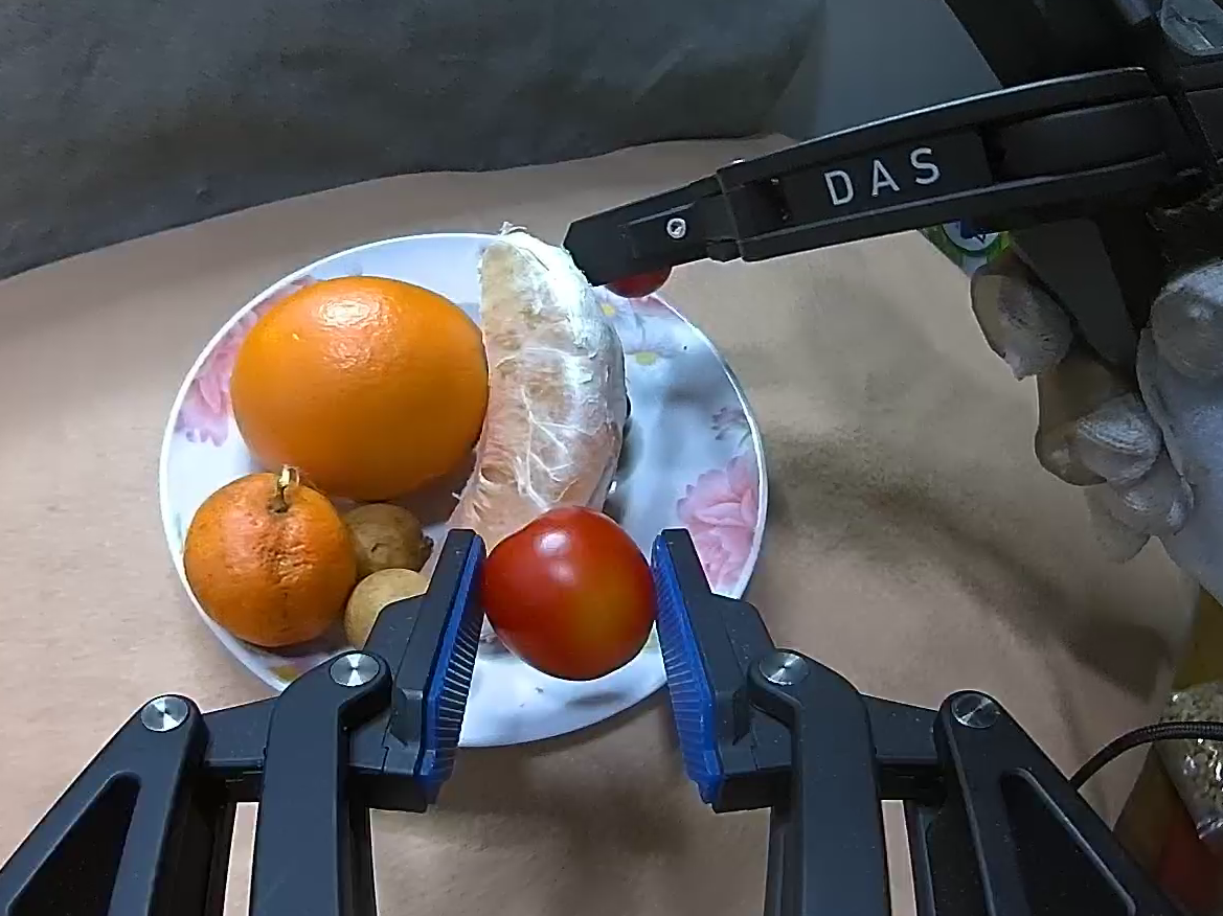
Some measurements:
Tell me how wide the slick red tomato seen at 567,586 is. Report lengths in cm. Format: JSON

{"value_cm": 2.9}

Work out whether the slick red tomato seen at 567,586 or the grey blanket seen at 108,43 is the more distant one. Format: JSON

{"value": "grey blanket"}

